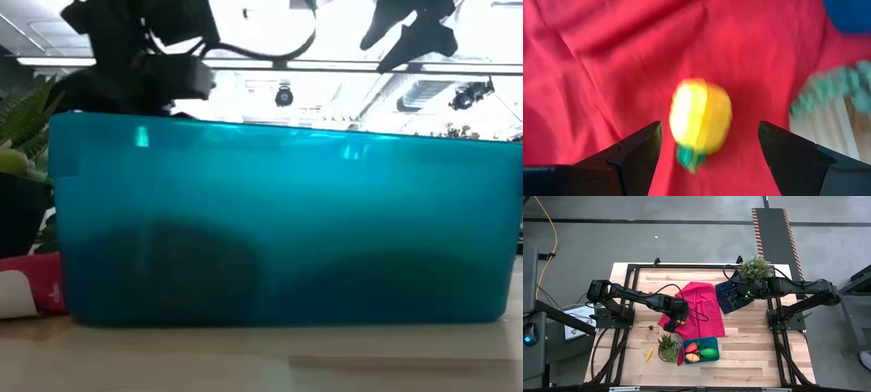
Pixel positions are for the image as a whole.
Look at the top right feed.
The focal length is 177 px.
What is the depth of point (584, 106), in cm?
17.1
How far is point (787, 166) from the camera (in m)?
0.08
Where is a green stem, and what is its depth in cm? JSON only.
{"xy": [688, 156], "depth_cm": 14.8}
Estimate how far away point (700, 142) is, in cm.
13.3
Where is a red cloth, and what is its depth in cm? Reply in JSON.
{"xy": [604, 65], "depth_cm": 15.3}
